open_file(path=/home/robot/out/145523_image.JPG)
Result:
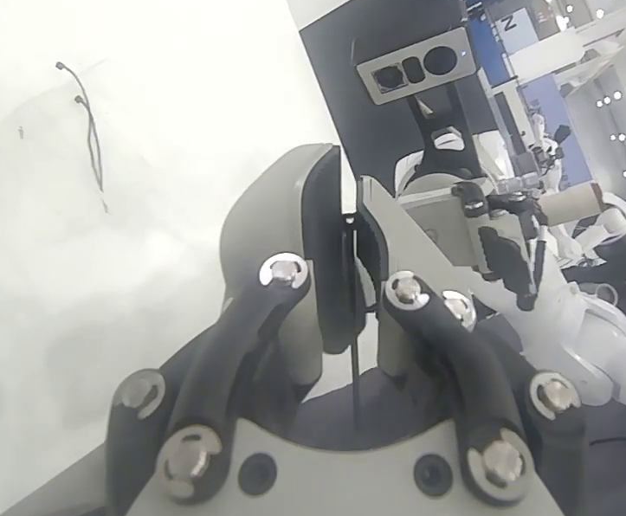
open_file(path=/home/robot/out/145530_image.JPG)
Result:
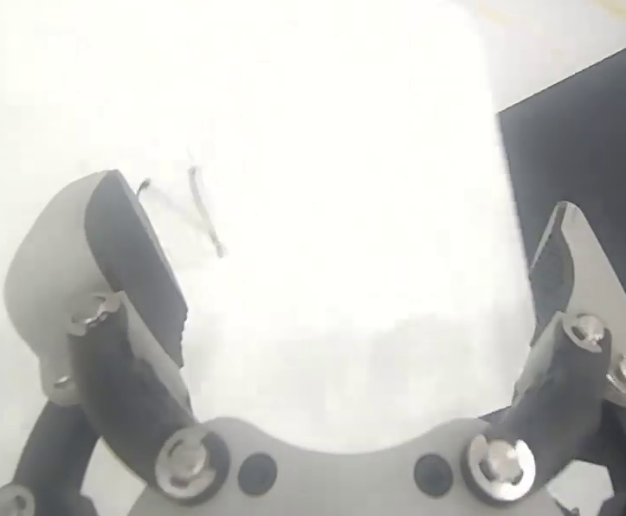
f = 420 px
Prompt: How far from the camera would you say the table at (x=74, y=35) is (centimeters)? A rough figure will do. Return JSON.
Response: {"estimate_cm": 34}

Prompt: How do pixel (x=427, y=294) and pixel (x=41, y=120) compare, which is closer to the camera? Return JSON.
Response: {"estimate": "pixel (x=41, y=120)"}

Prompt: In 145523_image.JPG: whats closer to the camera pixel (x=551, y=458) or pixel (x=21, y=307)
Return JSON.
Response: {"estimate": "pixel (x=551, y=458)"}

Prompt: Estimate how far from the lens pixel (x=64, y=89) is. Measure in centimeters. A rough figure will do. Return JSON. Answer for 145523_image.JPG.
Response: {"estimate_cm": 32}

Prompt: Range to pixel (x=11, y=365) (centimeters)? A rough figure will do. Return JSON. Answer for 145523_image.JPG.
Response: {"estimate_cm": 26}

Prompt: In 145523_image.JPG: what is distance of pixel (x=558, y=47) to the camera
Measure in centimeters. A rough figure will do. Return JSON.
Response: {"estimate_cm": 537}

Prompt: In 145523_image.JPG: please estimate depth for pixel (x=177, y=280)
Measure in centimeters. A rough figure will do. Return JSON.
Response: {"estimate_cm": 37}

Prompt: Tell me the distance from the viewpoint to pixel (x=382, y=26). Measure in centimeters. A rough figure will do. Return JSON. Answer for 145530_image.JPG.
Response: {"estimate_cm": 52}

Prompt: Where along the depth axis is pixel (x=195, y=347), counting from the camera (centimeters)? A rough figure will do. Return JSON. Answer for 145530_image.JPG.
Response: {"estimate_cm": 36}

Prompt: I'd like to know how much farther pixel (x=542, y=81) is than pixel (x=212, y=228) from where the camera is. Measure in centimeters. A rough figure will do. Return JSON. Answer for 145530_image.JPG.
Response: {"estimate_cm": 157}

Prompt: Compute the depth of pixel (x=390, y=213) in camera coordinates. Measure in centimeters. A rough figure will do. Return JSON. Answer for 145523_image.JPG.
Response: {"estimate_cm": 12}

